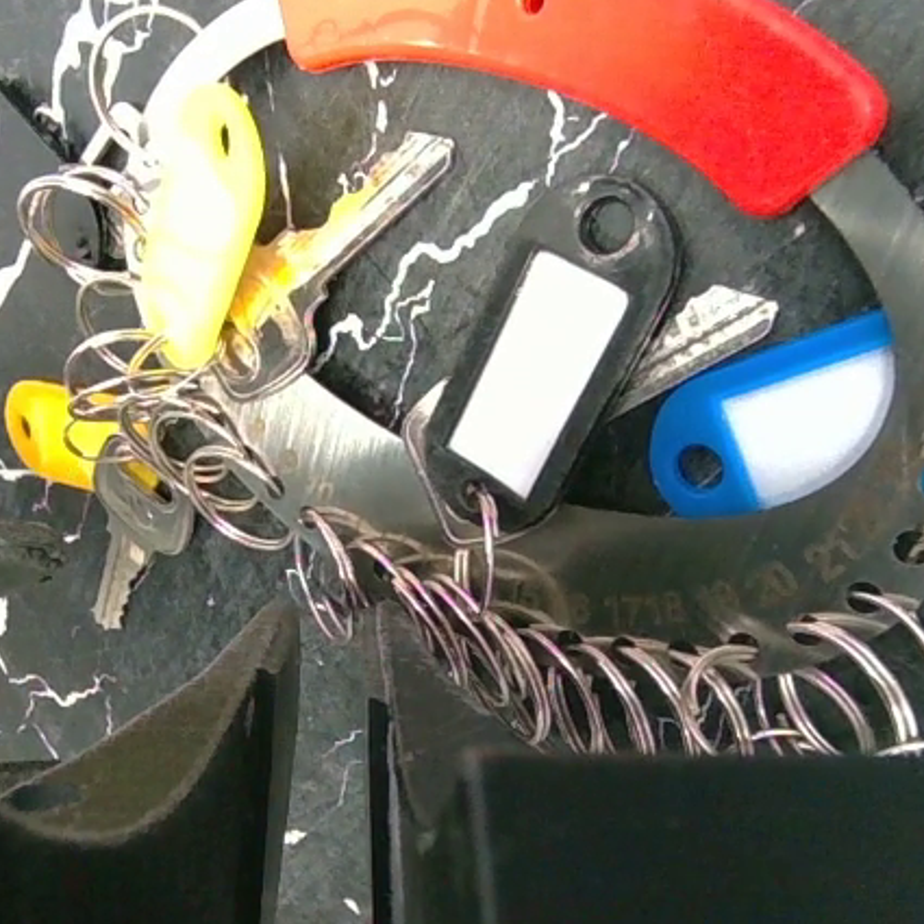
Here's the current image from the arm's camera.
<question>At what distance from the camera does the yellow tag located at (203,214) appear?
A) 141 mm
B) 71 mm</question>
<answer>A</answer>
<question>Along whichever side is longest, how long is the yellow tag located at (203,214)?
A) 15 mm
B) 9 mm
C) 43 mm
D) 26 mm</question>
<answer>C</answer>
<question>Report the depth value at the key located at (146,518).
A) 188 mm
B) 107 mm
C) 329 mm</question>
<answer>A</answer>
